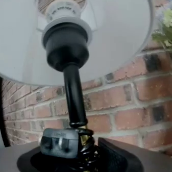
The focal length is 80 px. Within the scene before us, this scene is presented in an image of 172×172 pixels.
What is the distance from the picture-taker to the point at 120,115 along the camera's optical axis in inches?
6.35

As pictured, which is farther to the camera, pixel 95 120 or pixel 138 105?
pixel 95 120

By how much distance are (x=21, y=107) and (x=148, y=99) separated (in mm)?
519

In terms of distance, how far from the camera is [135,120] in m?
0.15

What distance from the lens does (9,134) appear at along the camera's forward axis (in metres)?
0.39

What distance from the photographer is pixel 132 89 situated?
0.531 feet

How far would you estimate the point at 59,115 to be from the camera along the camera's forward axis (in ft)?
0.73

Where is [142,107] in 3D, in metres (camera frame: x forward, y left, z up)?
(0.147, -0.126, -0.042)

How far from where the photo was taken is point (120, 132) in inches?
6.01

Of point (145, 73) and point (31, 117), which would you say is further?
point (31, 117)

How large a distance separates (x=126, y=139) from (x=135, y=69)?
0.16 metres

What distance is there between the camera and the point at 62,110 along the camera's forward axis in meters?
0.22

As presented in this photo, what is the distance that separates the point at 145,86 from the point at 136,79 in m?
0.03

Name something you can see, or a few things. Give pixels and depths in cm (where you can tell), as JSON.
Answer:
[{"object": "black cord", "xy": [85, 158]}, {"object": "white shade", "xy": [17, 36]}, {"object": "black stem", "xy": [73, 92], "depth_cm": 8.0}]

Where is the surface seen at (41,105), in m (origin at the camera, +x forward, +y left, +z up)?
(0.259, 0.172, -0.072)

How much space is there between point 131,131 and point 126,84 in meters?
0.11

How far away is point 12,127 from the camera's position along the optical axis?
0.37 meters
